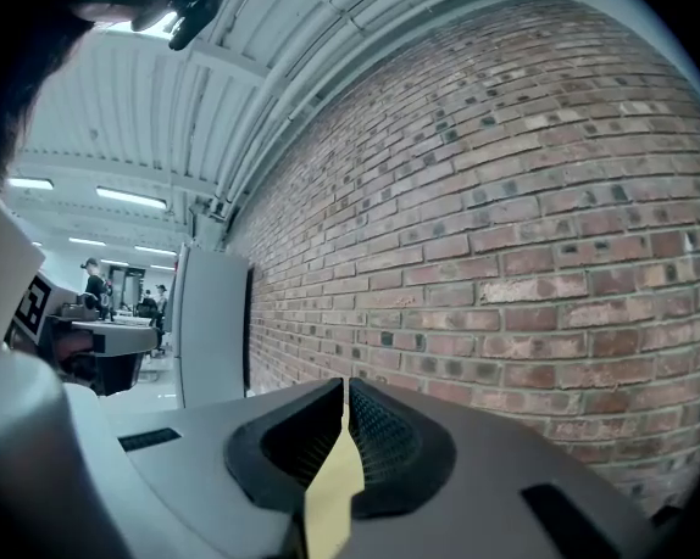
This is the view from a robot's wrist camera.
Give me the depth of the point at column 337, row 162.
842 mm

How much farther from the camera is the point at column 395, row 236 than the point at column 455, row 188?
117 mm

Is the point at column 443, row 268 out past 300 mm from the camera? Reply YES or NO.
YES

